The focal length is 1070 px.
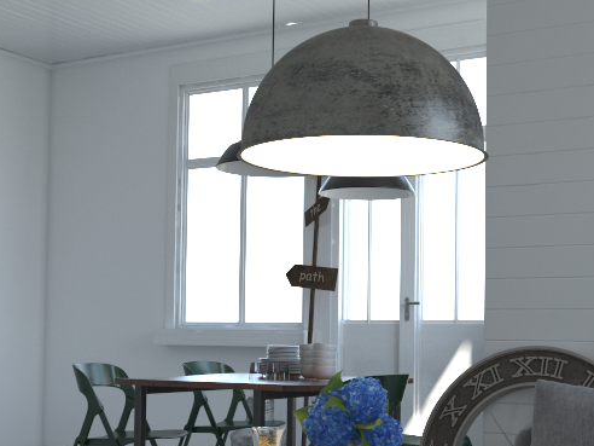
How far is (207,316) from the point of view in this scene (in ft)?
29.5

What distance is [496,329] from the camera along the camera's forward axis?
5116mm

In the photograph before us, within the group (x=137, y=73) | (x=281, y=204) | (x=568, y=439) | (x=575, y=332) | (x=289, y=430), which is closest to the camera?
(x=568, y=439)

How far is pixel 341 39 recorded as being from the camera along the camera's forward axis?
2.43 metres

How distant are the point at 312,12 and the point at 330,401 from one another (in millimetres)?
6339

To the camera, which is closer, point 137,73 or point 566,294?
point 566,294

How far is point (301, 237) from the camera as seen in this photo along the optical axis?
8.59 meters

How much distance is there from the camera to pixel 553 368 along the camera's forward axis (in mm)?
4875

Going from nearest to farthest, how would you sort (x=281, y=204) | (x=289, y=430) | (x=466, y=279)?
(x=289, y=430) < (x=466, y=279) < (x=281, y=204)

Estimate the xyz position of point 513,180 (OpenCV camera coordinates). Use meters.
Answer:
(1.04, -0.20, 5.15)

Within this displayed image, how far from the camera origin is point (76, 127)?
32.4 feet

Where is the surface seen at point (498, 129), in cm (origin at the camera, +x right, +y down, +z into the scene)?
(97, -45, 522)

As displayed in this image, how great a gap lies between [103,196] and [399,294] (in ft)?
10.0

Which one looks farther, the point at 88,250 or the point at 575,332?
the point at 88,250

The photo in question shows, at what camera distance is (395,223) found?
8.15 meters

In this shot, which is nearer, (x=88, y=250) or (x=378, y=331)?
(x=378, y=331)

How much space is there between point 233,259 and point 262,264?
0.97 feet

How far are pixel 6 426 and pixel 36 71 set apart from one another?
3234mm

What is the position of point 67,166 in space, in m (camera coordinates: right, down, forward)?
(-2.11, -0.52, 9.91)

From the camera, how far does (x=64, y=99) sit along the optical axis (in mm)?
9999

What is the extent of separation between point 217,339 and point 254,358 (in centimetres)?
33

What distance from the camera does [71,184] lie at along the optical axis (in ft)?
32.3

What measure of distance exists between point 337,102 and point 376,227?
594 cm
